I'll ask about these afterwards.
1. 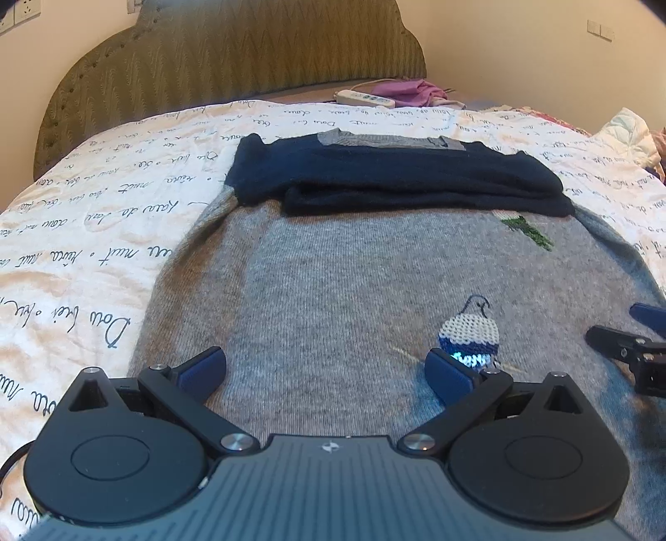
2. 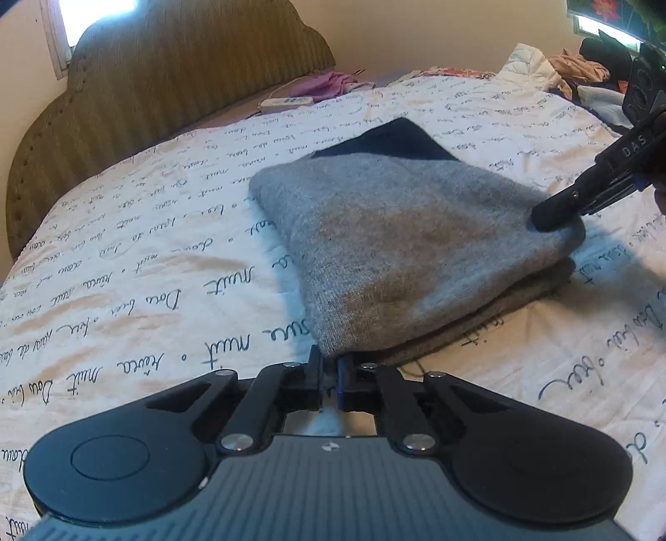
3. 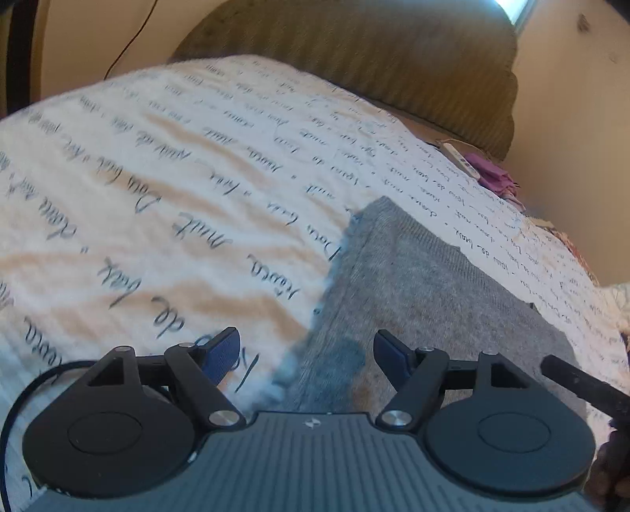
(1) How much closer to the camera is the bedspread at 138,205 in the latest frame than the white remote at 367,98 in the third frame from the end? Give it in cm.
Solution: 57.3 cm
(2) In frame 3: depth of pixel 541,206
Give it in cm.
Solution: ~152.6 cm
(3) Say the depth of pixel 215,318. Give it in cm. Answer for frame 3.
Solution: ~15.9 cm
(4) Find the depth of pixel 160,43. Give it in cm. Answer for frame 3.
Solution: ~54.9 cm
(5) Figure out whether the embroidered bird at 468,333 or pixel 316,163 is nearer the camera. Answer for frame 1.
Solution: the embroidered bird at 468,333
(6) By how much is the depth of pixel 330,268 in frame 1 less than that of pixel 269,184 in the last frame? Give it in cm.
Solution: 7.8 cm
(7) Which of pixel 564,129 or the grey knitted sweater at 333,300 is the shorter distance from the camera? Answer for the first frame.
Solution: the grey knitted sweater at 333,300
